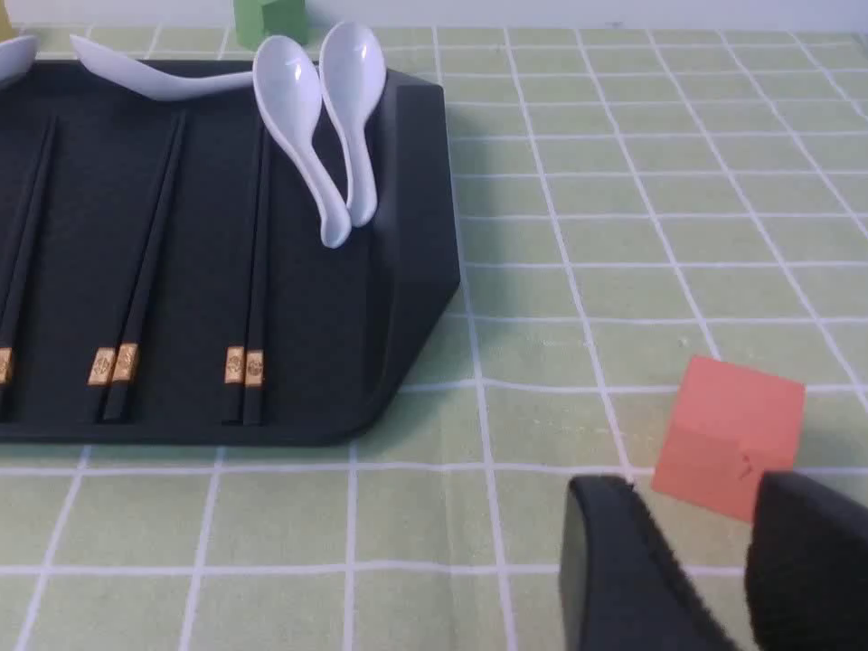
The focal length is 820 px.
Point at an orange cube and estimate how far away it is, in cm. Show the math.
Location: (729, 433)
Edges: (709, 510), (754, 368)
Span in the image = √((754 − 709)² + (510 − 368)²) = 149 px
Physical span ≈ 5.1 cm
Depth = focal length × physical span / span in the image = 820 × 5.1 / 149 = 28.1 cm
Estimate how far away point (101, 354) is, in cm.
33.7
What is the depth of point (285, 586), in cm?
26.7
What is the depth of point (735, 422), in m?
0.269
